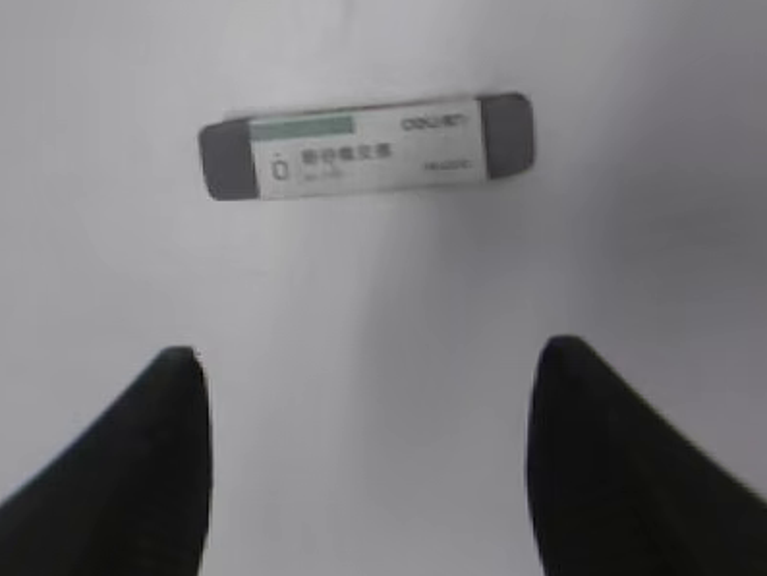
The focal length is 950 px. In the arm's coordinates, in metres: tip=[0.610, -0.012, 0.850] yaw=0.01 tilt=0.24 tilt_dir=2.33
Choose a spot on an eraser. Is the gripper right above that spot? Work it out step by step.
Eraser: pixel (451, 140)
Spot straight below the gripper: (422, 263)
Error right in the picture ≈ 0.005 m
Error up in the picture ≈ 0.025 m
Picture right, in the arm's axes = (cos(yaw), sin(yaw)) = (cos(0.01), sin(0.01)) = (1.000, 0.010)
Picture up, in the arm's axes = (-sin(yaw), cos(yaw)) = (-0.010, 1.000)
Move = error right * picture right + error up * picture up = 0.005 * (1.000, 0.010) + 0.025 * (-0.010, 1.000) = (0.005, 0.025) m
New position = tip + move = (0.610, -0.012) + (0.005, 0.025) = (0.615, 0.013) m
Distance to move = sqrt(0.005^2 + 0.025^2) = 0.025 m
Lined up (within 0.02 m)? 0.025 >= 0.02, so no
